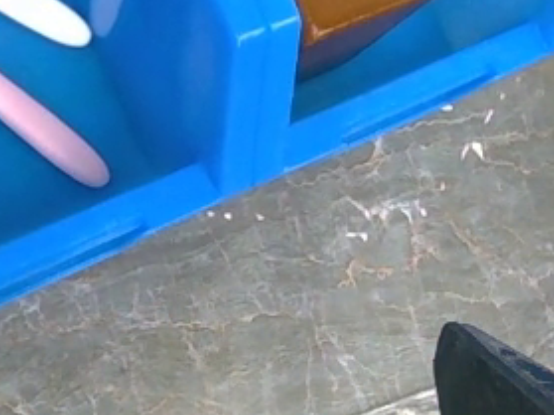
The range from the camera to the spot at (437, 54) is 15.1 inches.
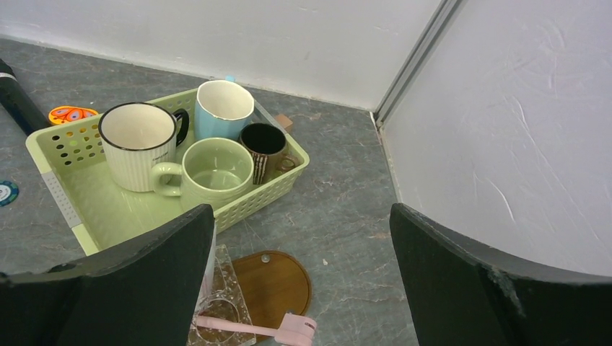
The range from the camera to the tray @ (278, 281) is 15.7 inches.
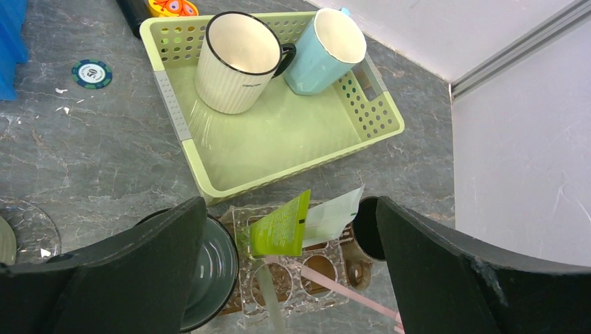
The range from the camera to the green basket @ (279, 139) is 16.7 inches.
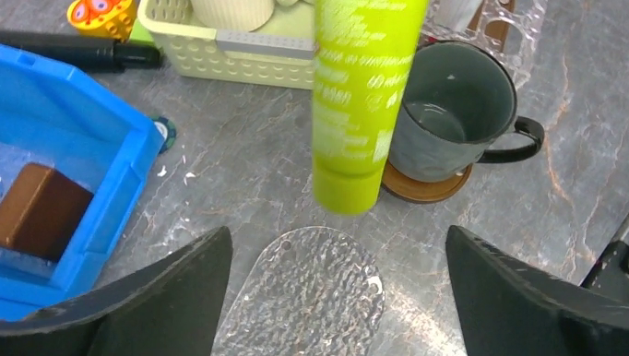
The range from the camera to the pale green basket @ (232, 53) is 14.1 inches.
